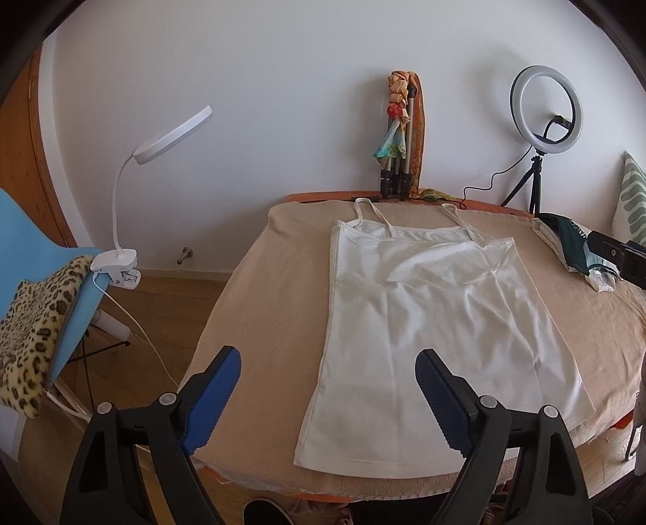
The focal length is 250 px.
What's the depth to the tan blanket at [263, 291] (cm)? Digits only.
36.3
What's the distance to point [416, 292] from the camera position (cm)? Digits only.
31.8
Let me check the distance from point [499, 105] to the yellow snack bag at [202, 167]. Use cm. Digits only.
No yellow snack bag in this image.
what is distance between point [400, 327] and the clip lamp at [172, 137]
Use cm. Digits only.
32.1
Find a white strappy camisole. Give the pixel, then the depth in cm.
[428, 319], 29.2 cm
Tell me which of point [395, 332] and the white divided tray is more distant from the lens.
No white divided tray visible.
